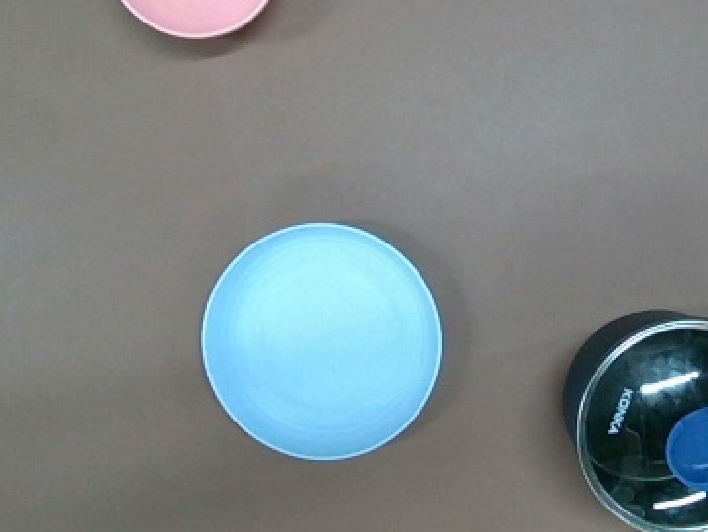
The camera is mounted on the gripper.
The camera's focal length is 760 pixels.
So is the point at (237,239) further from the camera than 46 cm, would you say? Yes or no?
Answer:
Yes.
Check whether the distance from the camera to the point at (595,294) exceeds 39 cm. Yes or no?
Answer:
Yes.
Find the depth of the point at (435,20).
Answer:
I'd estimate 63.2 cm.
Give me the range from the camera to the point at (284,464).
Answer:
Estimated at 67.3 cm.
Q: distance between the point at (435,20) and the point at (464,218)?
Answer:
I'd say 16.6 cm.
